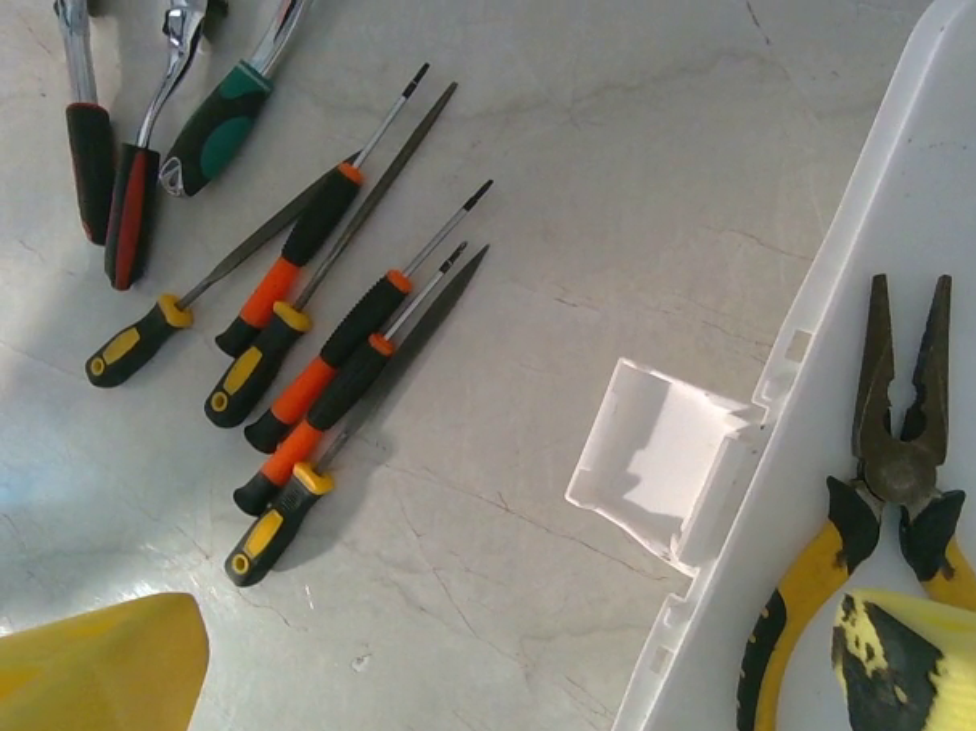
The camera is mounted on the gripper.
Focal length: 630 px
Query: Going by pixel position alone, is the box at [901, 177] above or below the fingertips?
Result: above
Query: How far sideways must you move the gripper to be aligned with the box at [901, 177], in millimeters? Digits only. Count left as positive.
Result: -121
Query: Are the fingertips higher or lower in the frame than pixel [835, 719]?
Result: higher
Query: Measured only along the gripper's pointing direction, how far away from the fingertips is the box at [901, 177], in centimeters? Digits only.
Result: 13.7
